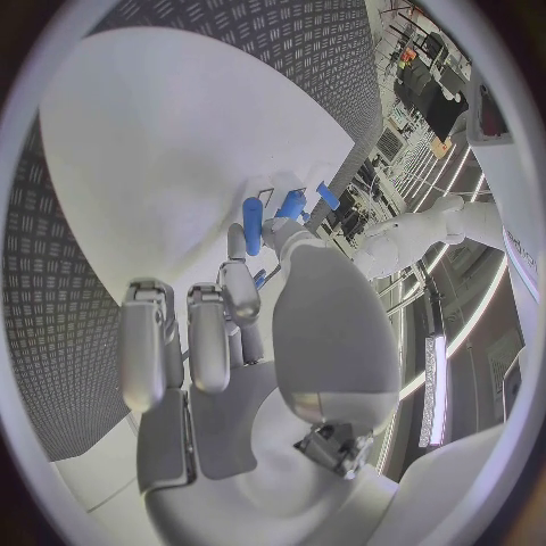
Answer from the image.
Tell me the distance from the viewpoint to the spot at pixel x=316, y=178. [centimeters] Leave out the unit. 21.7
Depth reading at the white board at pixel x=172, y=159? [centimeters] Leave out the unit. 5.9
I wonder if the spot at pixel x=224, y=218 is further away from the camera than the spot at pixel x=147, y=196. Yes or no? Yes.
